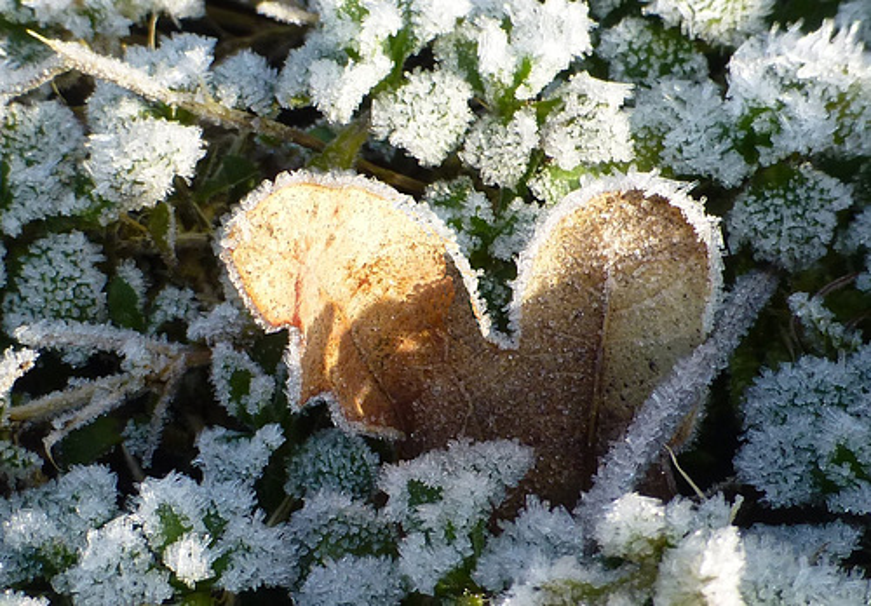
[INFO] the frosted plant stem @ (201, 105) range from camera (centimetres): 14.8
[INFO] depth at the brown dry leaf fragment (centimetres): 13.8
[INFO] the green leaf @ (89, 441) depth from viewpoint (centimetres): 14.7
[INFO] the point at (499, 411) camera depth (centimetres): 13.8
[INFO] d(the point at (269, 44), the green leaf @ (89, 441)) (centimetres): 5.4
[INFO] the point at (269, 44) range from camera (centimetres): 16.6
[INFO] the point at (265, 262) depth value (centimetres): 13.0
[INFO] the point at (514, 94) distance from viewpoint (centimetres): 14.2
